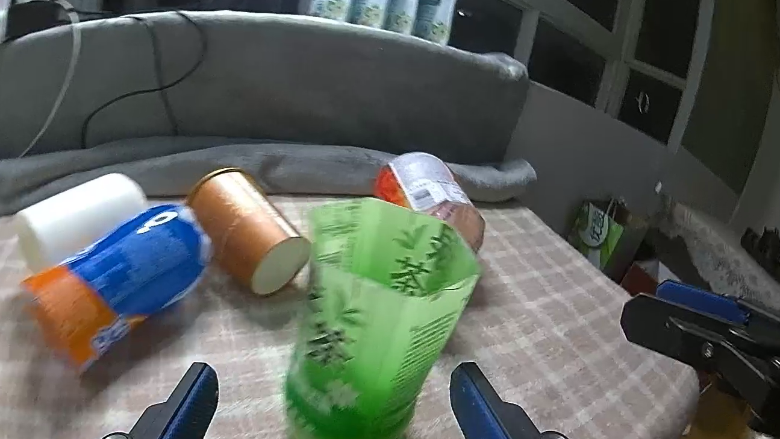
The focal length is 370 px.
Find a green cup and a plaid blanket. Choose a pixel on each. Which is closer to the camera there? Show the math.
Green cup: at (372, 327), depth ≈ 11.0 cm
Plaid blanket: at (552, 301), depth ≈ 31.1 cm
Comparison: 11.0 < 31.1
Closer: green cup
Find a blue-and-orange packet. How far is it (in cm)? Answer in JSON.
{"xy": [124, 277], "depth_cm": 18.3}
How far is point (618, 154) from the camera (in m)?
0.601
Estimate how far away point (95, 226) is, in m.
0.211
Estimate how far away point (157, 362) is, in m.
0.199
